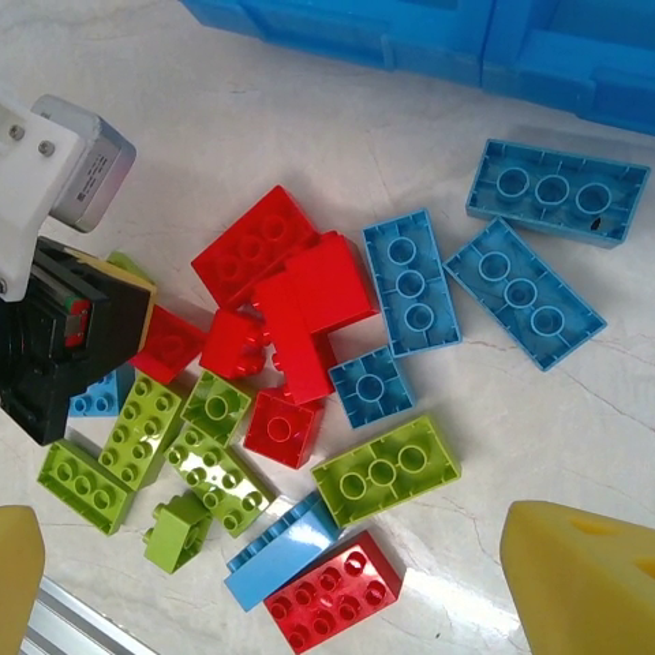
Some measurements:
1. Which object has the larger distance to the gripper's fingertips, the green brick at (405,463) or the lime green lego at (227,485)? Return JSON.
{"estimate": "lime green lego"}
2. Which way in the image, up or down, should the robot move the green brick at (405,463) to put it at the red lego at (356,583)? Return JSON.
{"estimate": "down"}
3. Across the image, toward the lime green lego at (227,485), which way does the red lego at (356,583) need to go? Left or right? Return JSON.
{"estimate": "left"}
